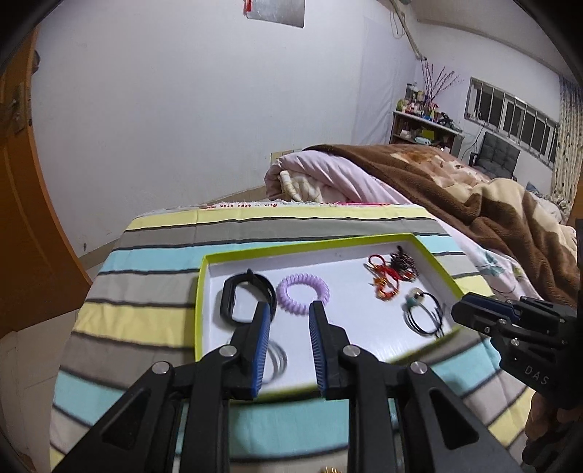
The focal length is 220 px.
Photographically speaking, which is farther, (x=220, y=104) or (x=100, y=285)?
(x=220, y=104)

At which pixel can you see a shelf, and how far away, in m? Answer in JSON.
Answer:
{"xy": [424, 127], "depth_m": 1.764}

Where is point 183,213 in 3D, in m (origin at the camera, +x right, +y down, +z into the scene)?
(-0.177, -0.062, 0.348)

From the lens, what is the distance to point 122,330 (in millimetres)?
177

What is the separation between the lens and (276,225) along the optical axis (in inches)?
13.00

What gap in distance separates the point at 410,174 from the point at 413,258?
1.363 ft

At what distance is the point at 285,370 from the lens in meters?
0.169

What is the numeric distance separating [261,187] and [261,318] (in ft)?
4.518

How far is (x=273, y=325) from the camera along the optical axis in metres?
0.204

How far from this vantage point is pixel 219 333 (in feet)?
0.631

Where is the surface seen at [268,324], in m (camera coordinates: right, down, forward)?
(-0.010, 0.038, 0.109)

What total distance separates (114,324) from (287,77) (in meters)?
1.408

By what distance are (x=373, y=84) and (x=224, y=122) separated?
4.496 feet

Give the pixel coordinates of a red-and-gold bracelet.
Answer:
[384, 282]

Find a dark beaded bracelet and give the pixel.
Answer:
(402, 262)

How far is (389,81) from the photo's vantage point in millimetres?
1504

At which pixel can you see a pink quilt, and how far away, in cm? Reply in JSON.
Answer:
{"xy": [328, 174], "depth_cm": 57.0}

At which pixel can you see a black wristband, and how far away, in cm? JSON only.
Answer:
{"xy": [247, 297], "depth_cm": 22.8}

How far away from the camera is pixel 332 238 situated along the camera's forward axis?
0.316 meters

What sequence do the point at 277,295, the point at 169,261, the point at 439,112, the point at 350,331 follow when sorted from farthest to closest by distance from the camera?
1. the point at 439,112
2. the point at 169,261
3. the point at 277,295
4. the point at 350,331

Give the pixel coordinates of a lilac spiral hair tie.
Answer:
(302,290)

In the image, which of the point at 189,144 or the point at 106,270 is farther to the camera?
the point at 189,144

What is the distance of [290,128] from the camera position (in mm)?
1274
